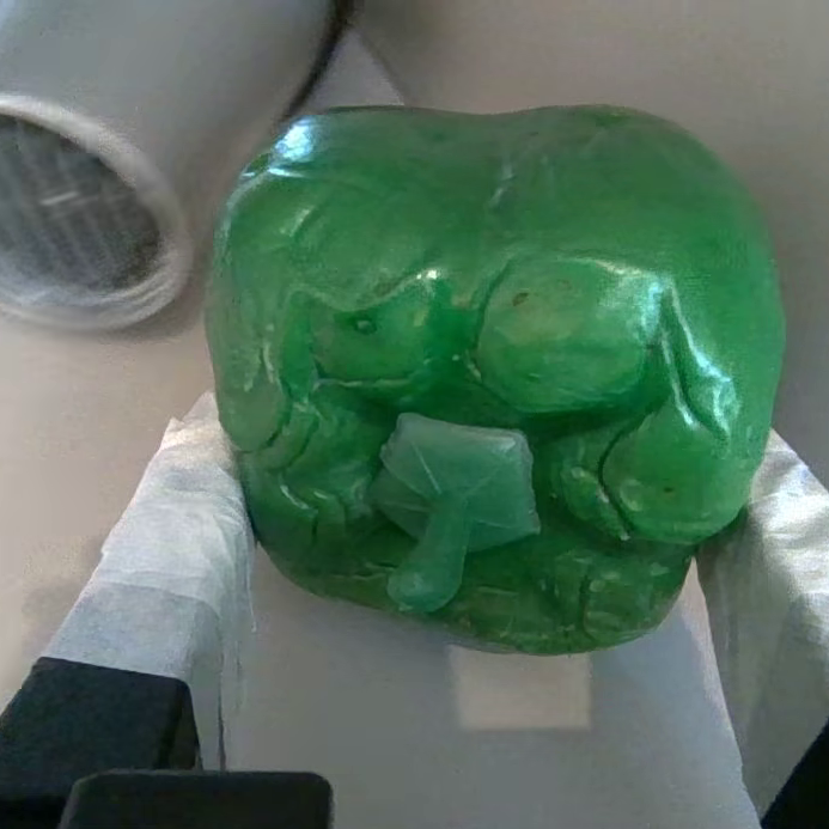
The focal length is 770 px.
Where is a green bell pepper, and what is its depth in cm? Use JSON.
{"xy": [494, 360], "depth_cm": 7.9}
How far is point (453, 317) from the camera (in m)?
0.080
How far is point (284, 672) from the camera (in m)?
0.132
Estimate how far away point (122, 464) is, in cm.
15.0
